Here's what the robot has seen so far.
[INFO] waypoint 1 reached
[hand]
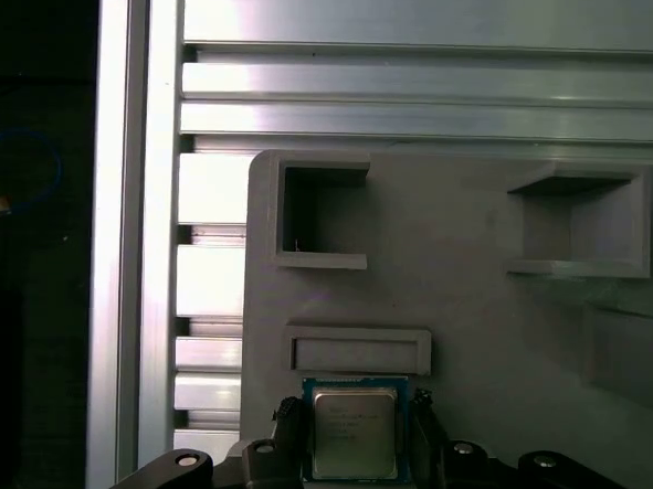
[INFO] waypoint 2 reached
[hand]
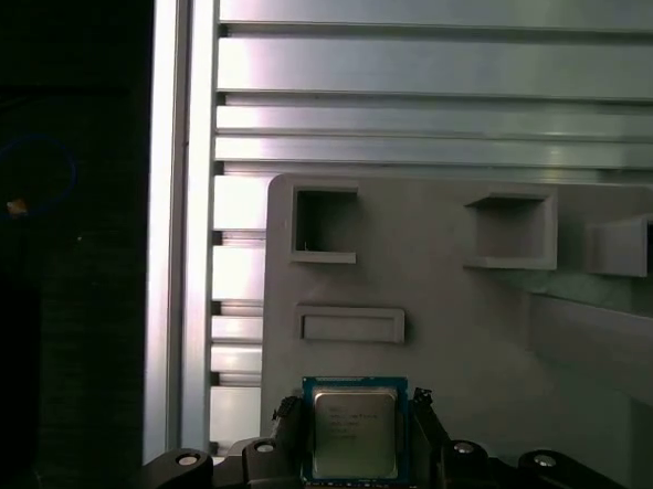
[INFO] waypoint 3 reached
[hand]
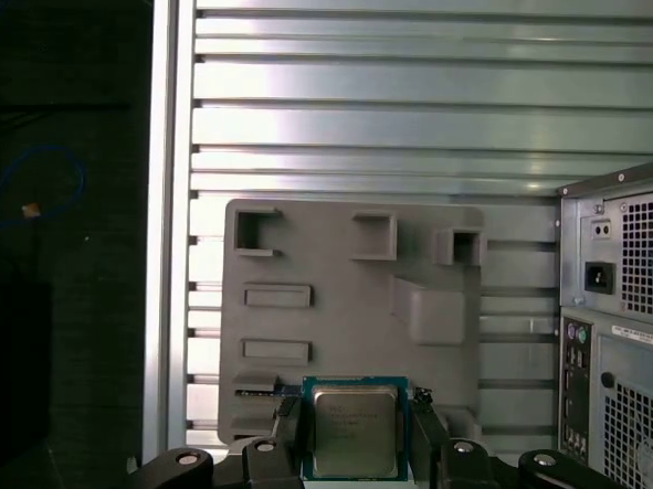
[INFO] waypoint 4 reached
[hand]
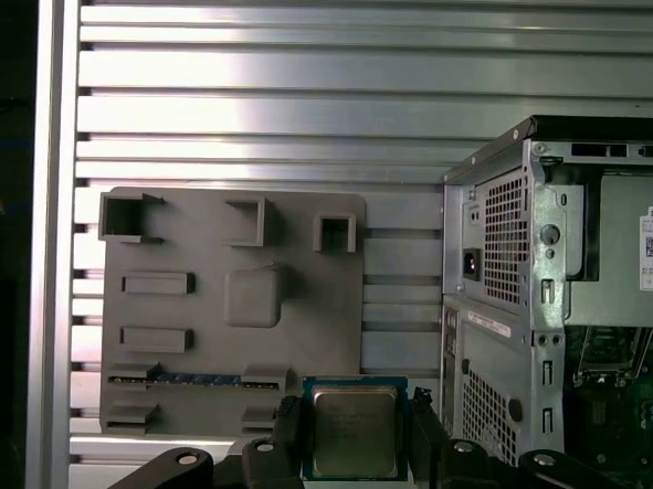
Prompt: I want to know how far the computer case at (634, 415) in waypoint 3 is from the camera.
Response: 10.8 inches.

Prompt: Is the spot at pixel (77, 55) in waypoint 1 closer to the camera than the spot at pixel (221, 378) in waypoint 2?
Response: Nope.

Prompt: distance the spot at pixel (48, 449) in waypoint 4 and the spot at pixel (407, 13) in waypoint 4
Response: 19.4 inches.

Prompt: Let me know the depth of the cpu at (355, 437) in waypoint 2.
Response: 6.0 inches.

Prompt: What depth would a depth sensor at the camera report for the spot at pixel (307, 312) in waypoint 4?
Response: 14.5 inches.

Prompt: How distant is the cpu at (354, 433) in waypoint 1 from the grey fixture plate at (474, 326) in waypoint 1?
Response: 2.7 inches.

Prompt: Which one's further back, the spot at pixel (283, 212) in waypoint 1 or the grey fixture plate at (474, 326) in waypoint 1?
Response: The grey fixture plate at (474, 326) in waypoint 1.

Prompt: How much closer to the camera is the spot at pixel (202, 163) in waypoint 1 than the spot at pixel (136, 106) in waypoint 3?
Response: 41.2 inches.

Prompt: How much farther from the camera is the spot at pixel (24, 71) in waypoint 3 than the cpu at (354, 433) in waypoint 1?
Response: 43.2 inches.

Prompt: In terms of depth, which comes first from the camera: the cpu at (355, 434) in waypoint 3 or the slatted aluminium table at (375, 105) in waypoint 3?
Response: The cpu.

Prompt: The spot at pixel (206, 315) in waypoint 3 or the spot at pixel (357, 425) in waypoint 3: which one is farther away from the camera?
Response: The spot at pixel (206, 315) in waypoint 3.

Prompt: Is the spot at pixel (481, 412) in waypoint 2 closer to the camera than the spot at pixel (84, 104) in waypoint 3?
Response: Yep.

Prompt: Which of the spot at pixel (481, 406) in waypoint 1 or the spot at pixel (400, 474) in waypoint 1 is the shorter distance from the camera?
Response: The spot at pixel (400, 474) in waypoint 1.

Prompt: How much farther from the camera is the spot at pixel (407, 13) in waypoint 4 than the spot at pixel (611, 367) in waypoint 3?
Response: 3.1 inches.

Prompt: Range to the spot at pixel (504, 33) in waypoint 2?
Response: 9.9 inches.

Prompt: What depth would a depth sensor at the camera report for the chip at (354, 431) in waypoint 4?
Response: 6.1 inches.

